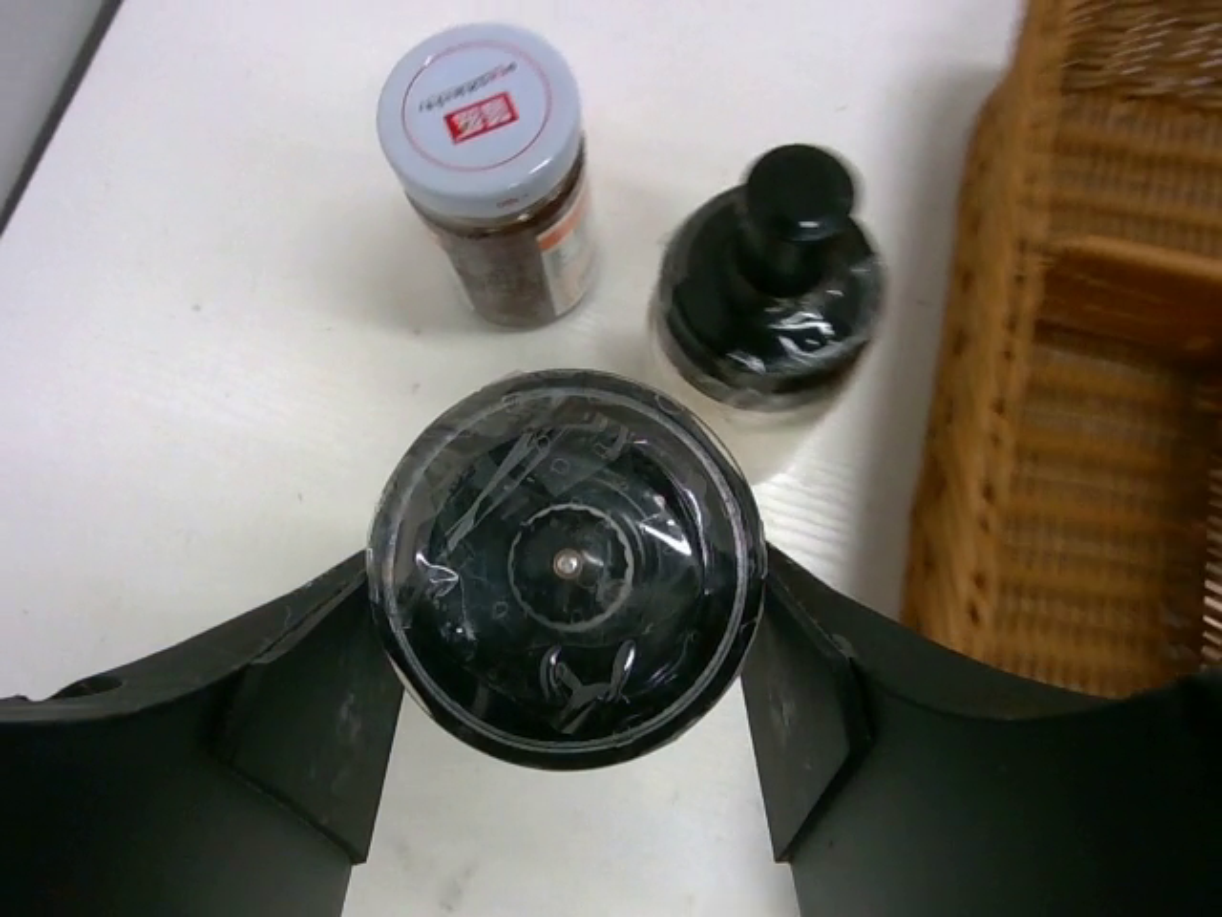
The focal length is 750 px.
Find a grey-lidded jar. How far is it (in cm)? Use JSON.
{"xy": [482, 138], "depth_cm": 21.8}
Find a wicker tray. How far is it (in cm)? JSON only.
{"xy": [1066, 545], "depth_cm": 26.6}
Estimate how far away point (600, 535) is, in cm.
11.1
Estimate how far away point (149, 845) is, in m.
0.064
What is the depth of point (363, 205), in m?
0.323
